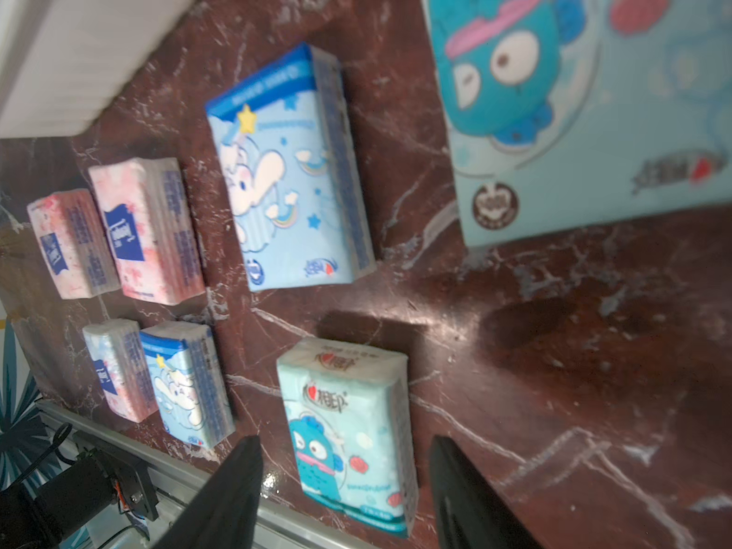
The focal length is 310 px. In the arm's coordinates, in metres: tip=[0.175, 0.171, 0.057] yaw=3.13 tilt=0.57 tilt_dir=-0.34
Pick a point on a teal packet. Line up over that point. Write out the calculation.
Teal packet: at (339, 385)
Going straight down, the gripper lands at: (381, 401)
Offset right in the image ≈ -0.017 m
Offset up in the image ≈ 0.002 m
Image right, in the arm's axes = (cos(yaw), sin(yaw)) = (cos(3.13), sin(3.13)) = (-1.000, 0.012)
Image up, in the arm's axes = (-sin(yaw), cos(yaw)) = (-0.012, -1.000)
Move = offset right × image right + offset up × image up = -0.017 × (-1.000, 0.012) + 0.002 × (-0.012, -1.000) = (0.017, -0.002) m
New position = tip + move = (0.175, 0.171) + (0.017, -0.002) = (0.192, 0.169) m
Distance to move = √(0.017² + (-0.002)²) = 0.017 m
Already lined up (within 0.02 m)? 0.017 < 0.02, so yes
